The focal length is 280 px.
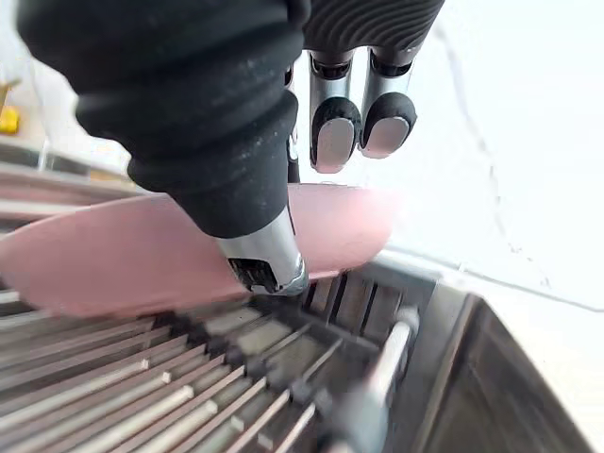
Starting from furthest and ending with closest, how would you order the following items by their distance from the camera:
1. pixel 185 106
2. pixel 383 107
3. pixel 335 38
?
pixel 383 107 → pixel 335 38 → pixel 185 106

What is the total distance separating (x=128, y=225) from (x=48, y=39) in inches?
2.98

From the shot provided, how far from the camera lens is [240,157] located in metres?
0.050

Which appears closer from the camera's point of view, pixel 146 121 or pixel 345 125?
pixel 146 121

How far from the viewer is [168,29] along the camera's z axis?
0.038 m

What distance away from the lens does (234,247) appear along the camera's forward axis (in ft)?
0.276

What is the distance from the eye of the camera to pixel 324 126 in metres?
0.130

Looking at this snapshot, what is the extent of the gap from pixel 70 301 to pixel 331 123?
131mm

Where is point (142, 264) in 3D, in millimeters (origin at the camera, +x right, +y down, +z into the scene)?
(-59, 11, 110)

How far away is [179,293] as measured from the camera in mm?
117

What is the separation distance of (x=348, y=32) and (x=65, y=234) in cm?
11.9

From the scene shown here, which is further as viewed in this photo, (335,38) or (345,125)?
(345,125)

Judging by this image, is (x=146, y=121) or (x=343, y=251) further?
(x=343, y=251)

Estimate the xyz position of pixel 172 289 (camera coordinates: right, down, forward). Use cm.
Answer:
(-5.0, 2.1, 11.5)

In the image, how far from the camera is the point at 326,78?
0.122 m

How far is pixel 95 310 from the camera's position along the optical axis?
118 mm

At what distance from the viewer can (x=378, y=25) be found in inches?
3.06

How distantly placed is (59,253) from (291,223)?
0.289 ft

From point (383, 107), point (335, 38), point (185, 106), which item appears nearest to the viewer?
point (185, 106)

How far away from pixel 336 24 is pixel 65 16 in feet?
0.210

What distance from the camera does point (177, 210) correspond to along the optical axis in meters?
0.106

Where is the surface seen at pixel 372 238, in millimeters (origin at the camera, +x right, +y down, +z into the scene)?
(34, 1, 129)
